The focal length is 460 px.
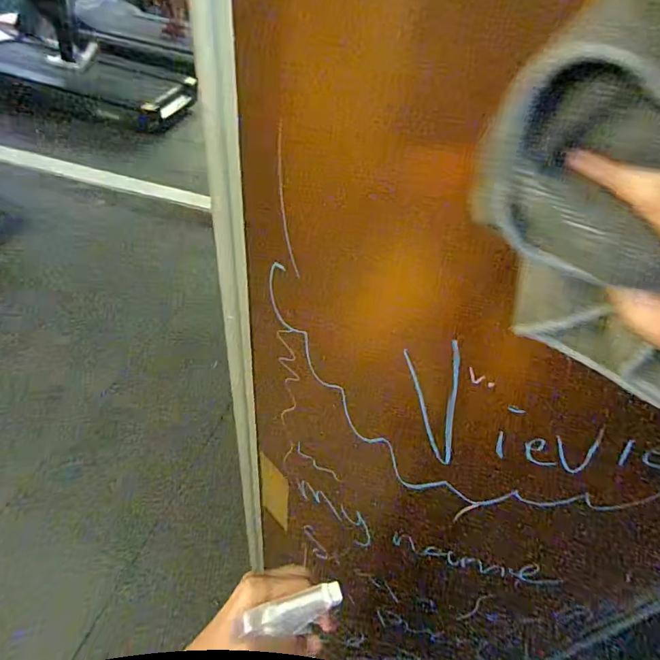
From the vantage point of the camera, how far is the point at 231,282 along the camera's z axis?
1.520 ft

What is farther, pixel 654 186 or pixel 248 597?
pixel 248 597

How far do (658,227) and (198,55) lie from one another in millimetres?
308

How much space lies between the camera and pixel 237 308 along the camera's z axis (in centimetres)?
48.0

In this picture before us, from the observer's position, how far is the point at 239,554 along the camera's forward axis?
59.1 cm

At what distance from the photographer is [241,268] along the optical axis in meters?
0.44

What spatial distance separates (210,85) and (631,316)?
309 mm

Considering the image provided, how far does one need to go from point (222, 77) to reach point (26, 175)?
211 mm

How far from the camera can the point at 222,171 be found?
0.38 meters

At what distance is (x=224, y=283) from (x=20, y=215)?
18.3 centimetres

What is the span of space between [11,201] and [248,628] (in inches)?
15.84

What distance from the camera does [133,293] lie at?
1.685 feet

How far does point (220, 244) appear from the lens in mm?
436

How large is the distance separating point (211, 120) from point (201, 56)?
4.3 centimetres

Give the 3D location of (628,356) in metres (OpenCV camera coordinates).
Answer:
(0.151, 0.014, 0.235)

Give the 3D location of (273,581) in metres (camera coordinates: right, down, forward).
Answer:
(-0.047, 0.210, 0.388)

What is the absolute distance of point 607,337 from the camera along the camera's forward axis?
0.783 feet

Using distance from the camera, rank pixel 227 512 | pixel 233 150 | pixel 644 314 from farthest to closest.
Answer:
pixel 227 512 > pixel 233 150 > pixel 644 314

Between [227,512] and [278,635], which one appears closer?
[278,635]

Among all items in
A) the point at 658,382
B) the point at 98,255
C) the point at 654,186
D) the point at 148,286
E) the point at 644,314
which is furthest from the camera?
the point at 148,286

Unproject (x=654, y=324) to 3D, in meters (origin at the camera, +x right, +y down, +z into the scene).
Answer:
(0.139, -0.002, 0.199)

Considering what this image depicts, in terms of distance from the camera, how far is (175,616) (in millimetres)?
517

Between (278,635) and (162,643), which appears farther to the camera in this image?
(162,643)
